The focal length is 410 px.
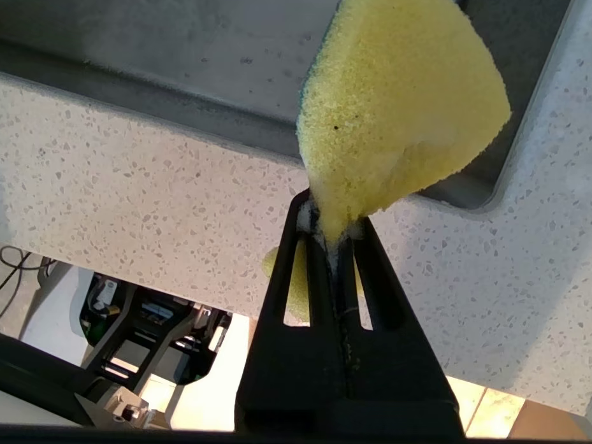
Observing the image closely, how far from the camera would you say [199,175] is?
0.243 m

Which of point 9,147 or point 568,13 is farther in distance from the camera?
point 9,147

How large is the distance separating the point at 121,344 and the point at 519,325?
93.6 cm

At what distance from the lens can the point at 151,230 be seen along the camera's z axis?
25.2 cm

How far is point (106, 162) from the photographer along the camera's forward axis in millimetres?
245

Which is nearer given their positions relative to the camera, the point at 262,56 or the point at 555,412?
the point at 555,412

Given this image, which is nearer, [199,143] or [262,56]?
[199,143]

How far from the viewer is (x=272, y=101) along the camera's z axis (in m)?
0.424

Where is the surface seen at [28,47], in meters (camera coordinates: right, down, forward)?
(-0.284, -0.186, 0.422)

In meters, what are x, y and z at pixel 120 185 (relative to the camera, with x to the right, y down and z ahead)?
(-0.108, -0.022, 0.247)

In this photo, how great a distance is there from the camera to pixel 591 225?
236 mm

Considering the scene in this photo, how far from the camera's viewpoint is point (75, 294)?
42.45 inches

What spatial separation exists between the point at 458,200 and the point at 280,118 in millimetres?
230

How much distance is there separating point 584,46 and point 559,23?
0.073ft

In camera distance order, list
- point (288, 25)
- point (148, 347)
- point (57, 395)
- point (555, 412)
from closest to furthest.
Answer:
point (555, 412) → point (57, 395) → point (288, 25) → point (148, 347)

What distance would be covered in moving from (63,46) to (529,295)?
1.576 ft

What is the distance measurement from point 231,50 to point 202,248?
250 millimetres

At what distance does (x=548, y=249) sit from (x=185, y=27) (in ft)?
1.242

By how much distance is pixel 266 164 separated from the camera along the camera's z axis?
0.240 m

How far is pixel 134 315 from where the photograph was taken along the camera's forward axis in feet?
3.322

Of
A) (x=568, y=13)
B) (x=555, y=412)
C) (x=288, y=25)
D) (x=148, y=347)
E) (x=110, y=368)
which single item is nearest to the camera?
(x=568, y=13)

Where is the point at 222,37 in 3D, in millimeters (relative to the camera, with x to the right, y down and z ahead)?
(-76, -188, 412)

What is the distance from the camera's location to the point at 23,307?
1307mm
